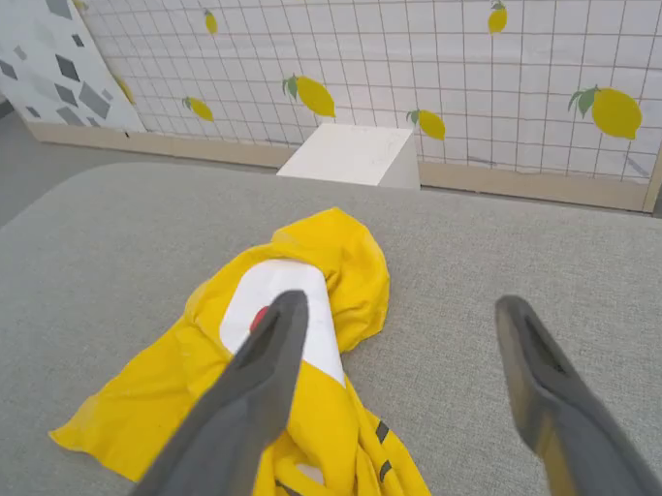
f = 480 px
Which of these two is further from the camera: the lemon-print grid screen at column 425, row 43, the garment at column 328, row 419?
the lemon-print grid screen

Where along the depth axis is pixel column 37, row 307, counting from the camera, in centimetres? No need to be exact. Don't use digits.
forty-five centimetres

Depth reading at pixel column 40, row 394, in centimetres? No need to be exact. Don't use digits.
thirty-seven centimetres

